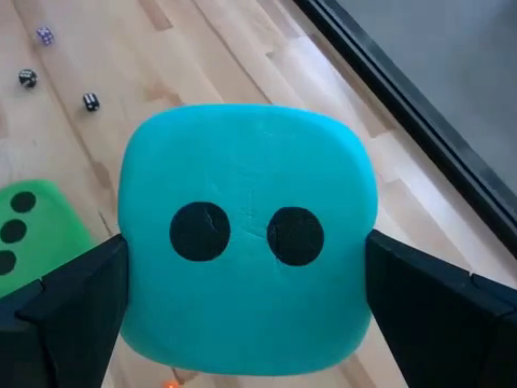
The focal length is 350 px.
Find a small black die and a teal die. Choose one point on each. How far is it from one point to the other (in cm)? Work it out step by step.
Small black die: pixel (89, 98), depth: about 37.1 cm
Teal die: pixel (248, 195), depth: about 10.1 cm
Difference in the image plane: about 17.6 cm
Depth difference = 37.1 - 10.1 = 27.0 cm
Distance = sqrt(difference in the image plane^2 + depth difference^2) = sqrt(17.6^2 + 27.0^2) = 32.2 cm
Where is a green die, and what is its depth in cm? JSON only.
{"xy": [21, 233], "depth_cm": 23.6}
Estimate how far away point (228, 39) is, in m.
0.453
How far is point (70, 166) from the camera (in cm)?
34.8
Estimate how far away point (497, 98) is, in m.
1.560
